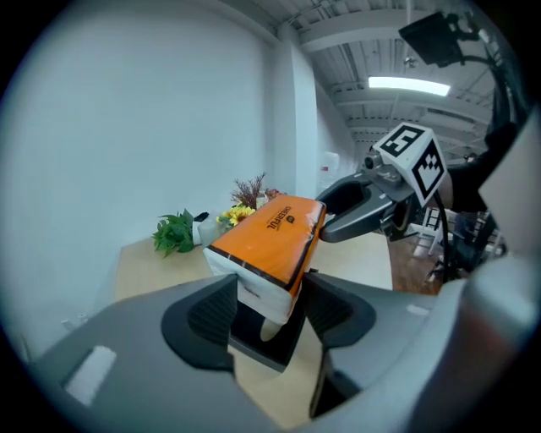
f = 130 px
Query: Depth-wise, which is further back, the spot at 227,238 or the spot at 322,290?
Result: Probably the spot at 227,238.
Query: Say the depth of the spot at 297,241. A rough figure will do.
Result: Estimated at 102 mm.
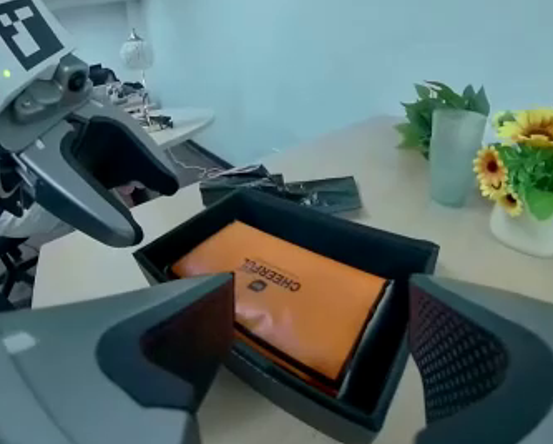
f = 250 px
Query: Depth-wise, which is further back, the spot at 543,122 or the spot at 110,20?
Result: Probably the spot at 110,20.
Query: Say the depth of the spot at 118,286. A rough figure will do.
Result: Estimated at 310 mm.
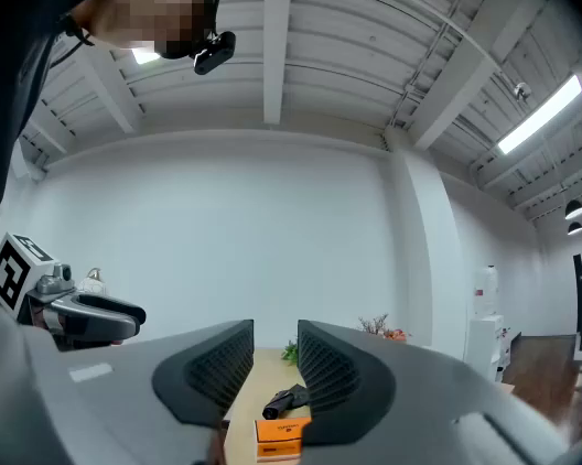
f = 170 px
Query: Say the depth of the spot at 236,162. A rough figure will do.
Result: Estimated at 1427 mm.
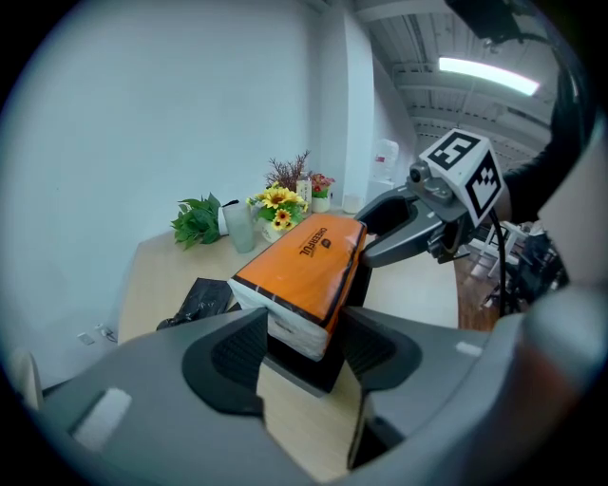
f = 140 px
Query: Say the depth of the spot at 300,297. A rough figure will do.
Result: Estimated at 92 mm.
